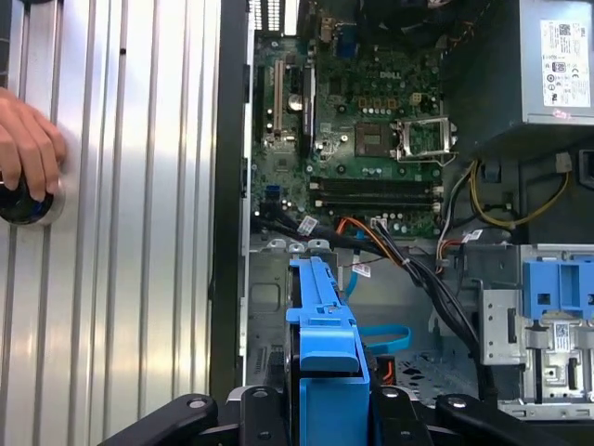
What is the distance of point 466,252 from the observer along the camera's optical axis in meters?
0.39

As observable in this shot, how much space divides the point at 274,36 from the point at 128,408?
1.585 ft

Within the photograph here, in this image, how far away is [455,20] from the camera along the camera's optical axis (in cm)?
37.4

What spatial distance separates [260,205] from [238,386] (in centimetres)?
20.4

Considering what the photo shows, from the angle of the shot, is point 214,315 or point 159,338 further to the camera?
point 159,338

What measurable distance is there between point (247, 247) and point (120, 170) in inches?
10.18

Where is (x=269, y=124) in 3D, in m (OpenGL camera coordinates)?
(-0.031, 0.122, -0.435)

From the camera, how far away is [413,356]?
0.45 m

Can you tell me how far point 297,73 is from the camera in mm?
445

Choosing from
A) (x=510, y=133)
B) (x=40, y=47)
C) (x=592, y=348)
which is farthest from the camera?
(x=40, y=47)

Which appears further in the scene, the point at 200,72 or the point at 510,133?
the point at 200,72

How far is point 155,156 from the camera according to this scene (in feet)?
1.49

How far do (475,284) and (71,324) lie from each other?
459 mm

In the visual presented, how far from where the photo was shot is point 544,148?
386mm

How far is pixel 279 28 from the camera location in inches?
17.32

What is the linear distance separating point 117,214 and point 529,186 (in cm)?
50.8

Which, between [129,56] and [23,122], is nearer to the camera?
[23,122]

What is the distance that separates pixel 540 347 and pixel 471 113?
0.806 ft

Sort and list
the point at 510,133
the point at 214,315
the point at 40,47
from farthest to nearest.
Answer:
the point at 40,47
the point at 510,133
the point at 214,315

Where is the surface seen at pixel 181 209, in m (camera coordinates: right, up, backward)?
(-0.141, 0.023, -0.455)

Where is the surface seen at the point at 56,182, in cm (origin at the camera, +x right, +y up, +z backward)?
(-27.5, 5.3, -41.8)

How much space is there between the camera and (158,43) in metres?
0.47

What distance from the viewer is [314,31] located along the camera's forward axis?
17.07 inches
